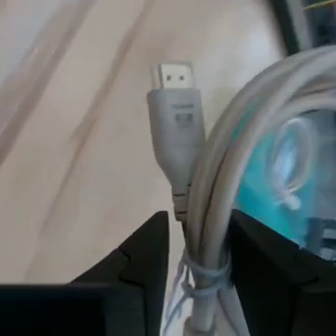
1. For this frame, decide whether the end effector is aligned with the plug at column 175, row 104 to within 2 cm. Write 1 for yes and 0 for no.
0
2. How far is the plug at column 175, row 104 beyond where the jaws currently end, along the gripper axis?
0.007 m
